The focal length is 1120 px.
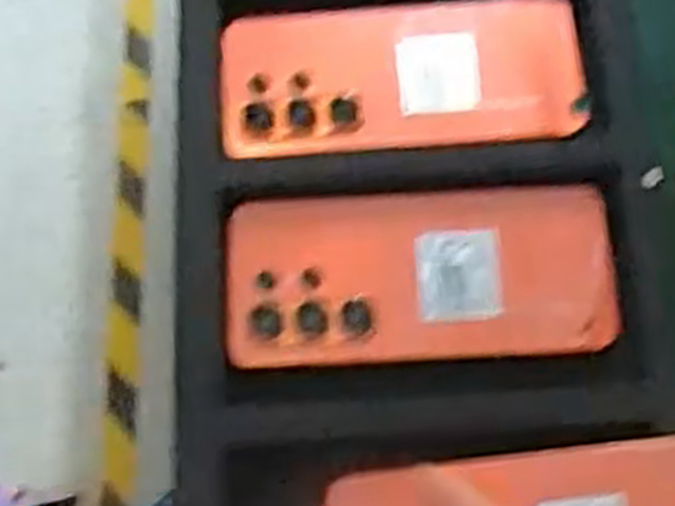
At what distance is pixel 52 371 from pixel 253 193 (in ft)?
3.48

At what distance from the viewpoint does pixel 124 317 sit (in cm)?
154.4

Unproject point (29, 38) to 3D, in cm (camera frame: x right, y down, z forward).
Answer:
(-47.3, -33.0, 173.1)

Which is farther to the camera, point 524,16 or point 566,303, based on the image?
point 524,16

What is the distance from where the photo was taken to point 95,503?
4.540 feet

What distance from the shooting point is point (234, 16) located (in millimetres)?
560

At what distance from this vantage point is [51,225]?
1615 millimetres

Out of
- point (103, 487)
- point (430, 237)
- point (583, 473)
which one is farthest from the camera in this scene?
point (103, 487)

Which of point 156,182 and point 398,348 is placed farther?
point 156,182

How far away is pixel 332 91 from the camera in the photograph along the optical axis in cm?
54.1

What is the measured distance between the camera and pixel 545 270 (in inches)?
19.78

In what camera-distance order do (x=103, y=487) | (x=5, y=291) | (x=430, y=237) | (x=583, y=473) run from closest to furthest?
(x=583, y=473) → (x=430, y=237) → (x=103, y=487) → (x=5, y=291)

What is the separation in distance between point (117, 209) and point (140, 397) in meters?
0.30

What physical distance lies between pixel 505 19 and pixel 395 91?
6.8 centimetres

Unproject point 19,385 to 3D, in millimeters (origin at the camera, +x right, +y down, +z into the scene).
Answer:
(-419, 175, 1497)

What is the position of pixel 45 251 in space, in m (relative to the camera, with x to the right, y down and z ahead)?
(-0.412, -0.002, 1.596)

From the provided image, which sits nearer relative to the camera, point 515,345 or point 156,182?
point 515,345

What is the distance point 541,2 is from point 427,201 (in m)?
0.12

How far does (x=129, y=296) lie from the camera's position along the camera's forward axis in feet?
5.13

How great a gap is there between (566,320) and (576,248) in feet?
0.11

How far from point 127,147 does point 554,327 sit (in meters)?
1.26

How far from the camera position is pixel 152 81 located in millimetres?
1725

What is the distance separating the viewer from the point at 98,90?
1708mm
